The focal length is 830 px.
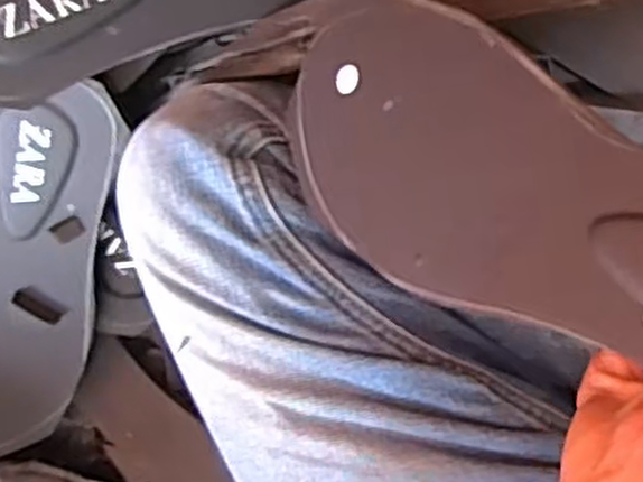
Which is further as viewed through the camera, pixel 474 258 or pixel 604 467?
pixel 474 258

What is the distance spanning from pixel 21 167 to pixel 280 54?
0.490 ft

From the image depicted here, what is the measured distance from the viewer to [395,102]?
334mm

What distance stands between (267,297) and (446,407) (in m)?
0.093

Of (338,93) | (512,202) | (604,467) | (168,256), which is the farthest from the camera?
(168,256)

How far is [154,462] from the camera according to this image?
0.543 metres

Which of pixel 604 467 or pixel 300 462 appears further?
pixel 300 462

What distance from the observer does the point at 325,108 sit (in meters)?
0.355

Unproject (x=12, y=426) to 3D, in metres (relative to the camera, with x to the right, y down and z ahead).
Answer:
(-0.178, 0.109, 0.542)

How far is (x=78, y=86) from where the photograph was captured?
16.62 inches

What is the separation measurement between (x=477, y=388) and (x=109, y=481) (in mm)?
282

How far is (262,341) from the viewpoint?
0.381m

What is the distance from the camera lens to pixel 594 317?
0.892ft

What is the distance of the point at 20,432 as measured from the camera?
54.5 centimetres

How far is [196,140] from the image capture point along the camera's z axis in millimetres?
377

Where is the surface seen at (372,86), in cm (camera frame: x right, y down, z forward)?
(2.2, -6.3, 34.2)

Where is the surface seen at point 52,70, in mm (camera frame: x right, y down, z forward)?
(-120, -79, 410)

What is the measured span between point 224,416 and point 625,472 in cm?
21.8

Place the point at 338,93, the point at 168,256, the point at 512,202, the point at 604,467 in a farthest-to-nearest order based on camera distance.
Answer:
the point at 168,256 → the point at 338,93 → the point at 512,202 → the point at 604,467

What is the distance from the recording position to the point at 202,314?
1.276 feet

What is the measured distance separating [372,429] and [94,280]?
0.191m

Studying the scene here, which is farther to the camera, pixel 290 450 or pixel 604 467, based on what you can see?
pixel 290 450

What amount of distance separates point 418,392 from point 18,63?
0.232 m
